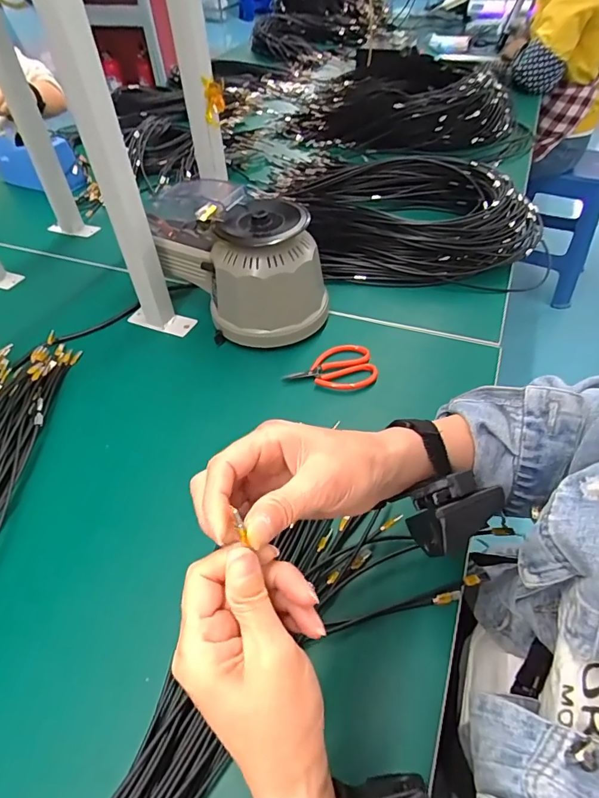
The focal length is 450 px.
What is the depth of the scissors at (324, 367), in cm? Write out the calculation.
Edge pixels: (283, 376), (378, 376)
Real span across the view ≈ 11.9 cm
Span in pixels = 378 − 283 = 95 px
Distance = focal length × real span ÷ span in pixels = 450 × 11.9 ÷ 95 = 56.4 cm
